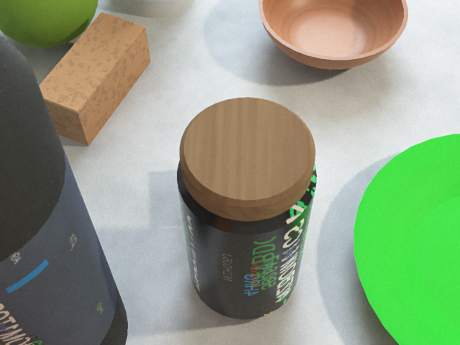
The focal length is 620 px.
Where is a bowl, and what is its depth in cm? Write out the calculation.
Pixel: (333, 29)
Edge pixels: (268, 34), (400, 34)
Size in the image = 400 − 268 = 132 px
Actual size ≈ 8.9 cm
Distance = focal length × actual size / size in the image = 620 × 8.9 / 132 = 41.8 cm
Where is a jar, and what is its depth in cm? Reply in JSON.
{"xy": [246, 203], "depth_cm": 24.0}
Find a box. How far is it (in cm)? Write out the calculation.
Pixel: (95, 77)
Edge pixels: (65, 54), (124, 97)
Size in the image = √((124 − 65)² + (97 − 54)²) = 73 px
Actual size ≈ 4.8 cm
Distance = focal length × actual size / size in the image = 620 × 4.8 / 73 = 40.8 cm
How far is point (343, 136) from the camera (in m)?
0.409
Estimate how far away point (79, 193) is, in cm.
23.7
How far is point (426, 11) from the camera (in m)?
0.477
